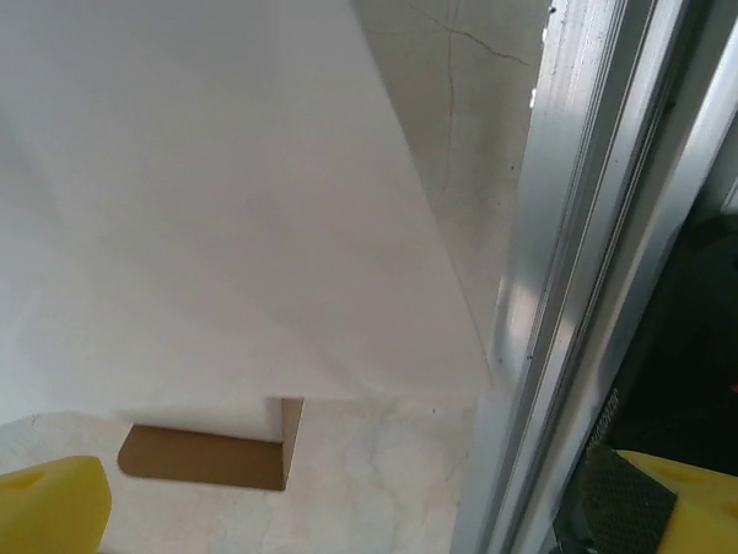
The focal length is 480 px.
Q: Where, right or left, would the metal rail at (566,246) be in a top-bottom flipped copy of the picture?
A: Right.
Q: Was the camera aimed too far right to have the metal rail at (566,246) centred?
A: No.
